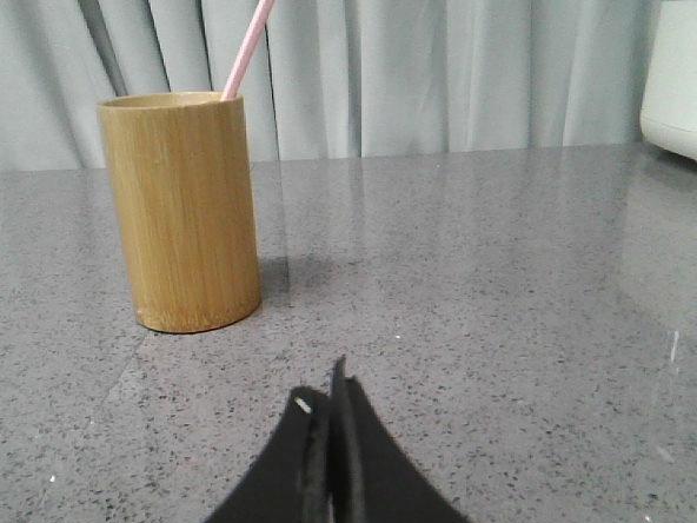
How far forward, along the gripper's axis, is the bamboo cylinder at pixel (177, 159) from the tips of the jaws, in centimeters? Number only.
20.7
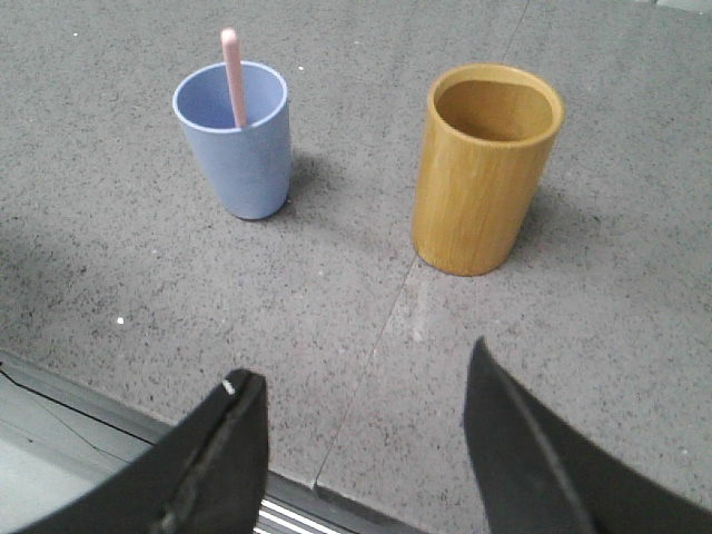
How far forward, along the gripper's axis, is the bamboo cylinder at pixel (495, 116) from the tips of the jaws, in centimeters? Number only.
29.0
